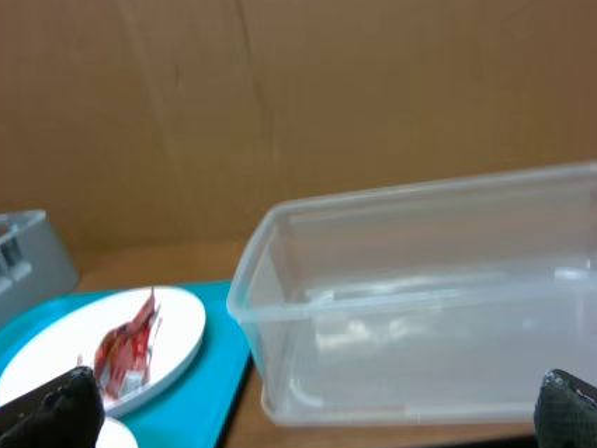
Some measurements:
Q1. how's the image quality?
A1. it's fairly soft and a bit blurry, but bright enough to make out the main things.

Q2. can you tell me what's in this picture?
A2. a clear plastic tub sits on a brown surface beside a white plate with a shiny red wrapped item on something flat and blue, with a grey object at the left edge and dark gripper tips at the bottom corners.

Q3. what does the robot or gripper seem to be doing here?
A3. it seems to be working around a tabletop, maybe to move the red wrapped item on the plate, though it isn't holding anything in view.

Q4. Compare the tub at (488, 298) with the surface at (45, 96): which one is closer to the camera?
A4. the tub at (488, 298)

